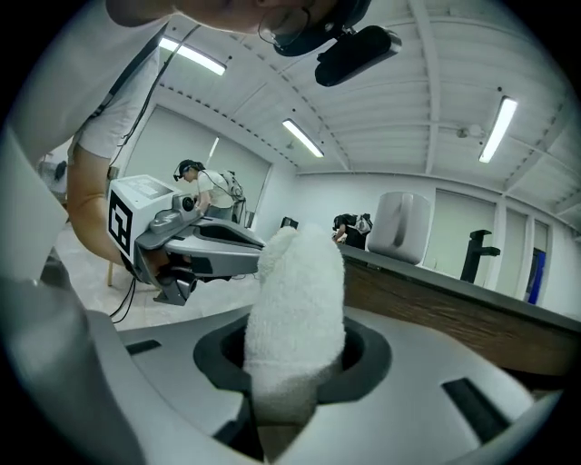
Query: Estimate the distance that separates the surface at (212, 160) and the surface at (381, 138).
A. 722 cm
B. 447 cm
Result: B.
Query: Which of the surface at (214, 294) and the surface at (212, 160) is the camera farther from?
A. the surface at (214, 294)
B. the surface at (212, 160)
Result: B.
Query: depth from camera for the surface at (300, 208)
A. 1022 cm
B. 2126 cm
C. 491 cm
D. 236 cm
Result: C.
Query: How far into the scene is the surface at (381, 138), counting from the camera?
A. 232 cm
B. 484 cm
Result: A.
Query: So how far away from us is the surface at (330, 187) in this picture?
A. 220 cm
B. 788 cm
C. 417 cm
D. 117 cm
Result: C.
Query: Give me the range from the camera to the surface at (408, 151).
A. 103 cm
B. 224 cm
Result: B.
Query: Give the 3D distance separating the surface at (330, 187) and the surface at (214, 294).
A. 412 cm
B. 281 cm
C. 885 cm
D. 604 cm
Result: A.
Query: What's the depth of the surface at (292, 113) in this frame?
A. 250 cm
B. 464 cm
Result: A.
